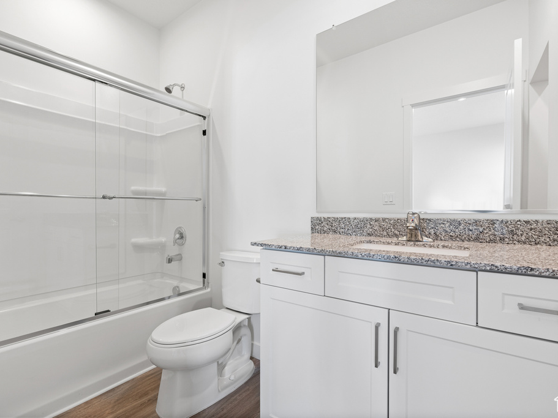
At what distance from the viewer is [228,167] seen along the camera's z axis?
222 cm

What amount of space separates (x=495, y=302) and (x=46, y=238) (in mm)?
2067

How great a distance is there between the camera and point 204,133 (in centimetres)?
234

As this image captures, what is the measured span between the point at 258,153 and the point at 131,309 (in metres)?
1.32

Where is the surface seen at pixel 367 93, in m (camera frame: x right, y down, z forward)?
(0.48, -0.63, 1.61)

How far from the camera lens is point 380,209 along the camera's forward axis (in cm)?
155

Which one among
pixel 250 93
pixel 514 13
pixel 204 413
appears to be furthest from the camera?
pixel 250 93

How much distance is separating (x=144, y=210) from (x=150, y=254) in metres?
0.31

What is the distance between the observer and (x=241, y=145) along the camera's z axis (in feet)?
7.00

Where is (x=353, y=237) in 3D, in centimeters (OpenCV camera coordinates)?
(40, 15, 157)

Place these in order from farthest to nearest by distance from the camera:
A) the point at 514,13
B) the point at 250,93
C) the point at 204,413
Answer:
1. the point at 250,93
2. the point at 204,413
3. the point at 514,13

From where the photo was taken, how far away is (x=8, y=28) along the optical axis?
6.14 feet

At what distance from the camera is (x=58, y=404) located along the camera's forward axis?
1.45 m

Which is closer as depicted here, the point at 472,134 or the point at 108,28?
the point at 472,134

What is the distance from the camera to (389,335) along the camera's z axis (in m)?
1.00

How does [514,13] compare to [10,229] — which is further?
[10,229]

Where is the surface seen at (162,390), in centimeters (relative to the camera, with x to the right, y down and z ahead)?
(-59, 92, 145)

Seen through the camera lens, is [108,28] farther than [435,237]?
Yes

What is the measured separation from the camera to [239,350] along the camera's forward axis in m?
1.86

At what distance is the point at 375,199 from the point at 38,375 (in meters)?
1.91

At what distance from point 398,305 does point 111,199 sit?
173cm

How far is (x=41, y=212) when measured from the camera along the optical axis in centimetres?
158

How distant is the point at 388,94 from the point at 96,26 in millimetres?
2385
